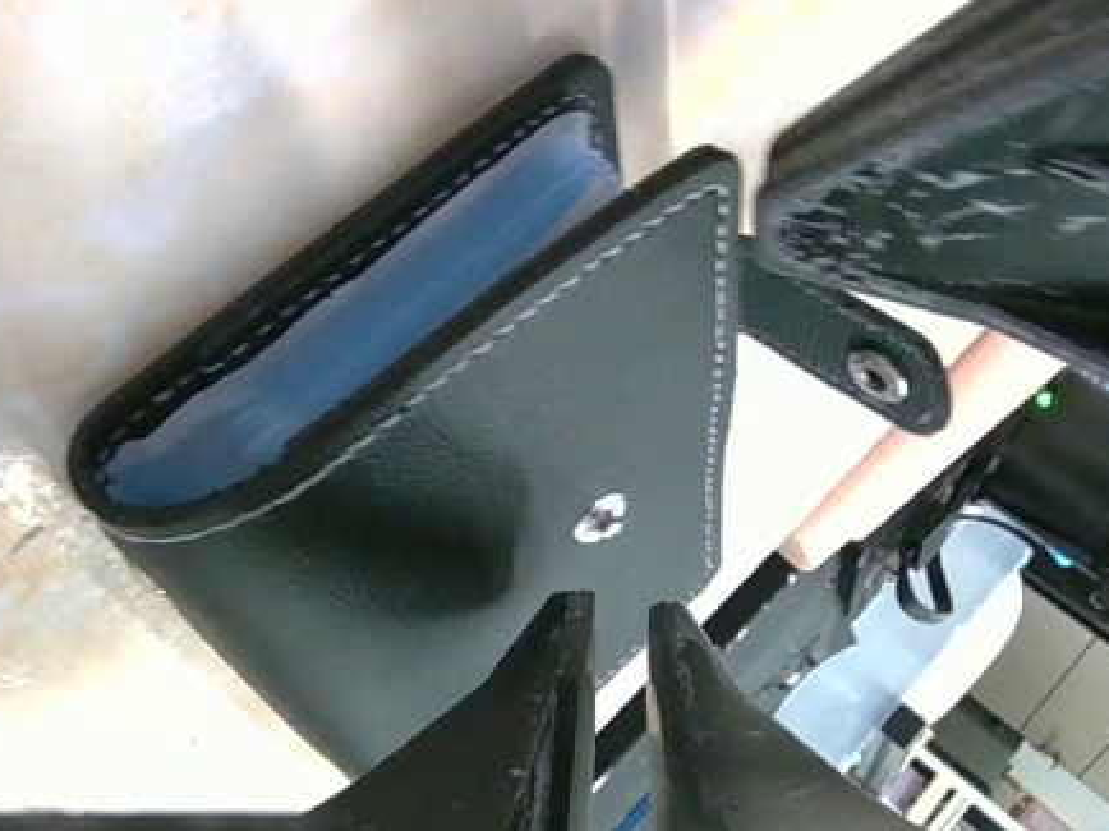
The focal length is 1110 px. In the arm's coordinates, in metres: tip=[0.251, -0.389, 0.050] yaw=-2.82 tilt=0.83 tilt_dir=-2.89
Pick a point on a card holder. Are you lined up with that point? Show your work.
Card holder: at (410, 453)
Spot straight below the gripper: (552, 580)
Offset right in the image ≈ -0.015 m
Offset up in the image ≈ 0.040 m
Image right, in the arm's axes = (cos(yaw), sin(yaw)) = (cos(-2.82), sin(-2.82)) = (-0.949, -0.316)
Image up, in the arm's axes = (-sin(yaw), cos(yaw)) = (0.316, -0.949)
Move = offset right * image right + offset up * image up = -0.015 * (-0.949, -0.316) + 0.040 * (0.316, -0.949) = (0.027, -0.033) m
Goal = tip + move = (0.251, -0.389) + (0.027, -0.033) = (0.278, -0.422) m
Length of the move = sqrt(0.027^2 + (-0.033)^2) = 0.043 m
Lined up (within 0.02 m)? 0.043 >= 0.02, so no
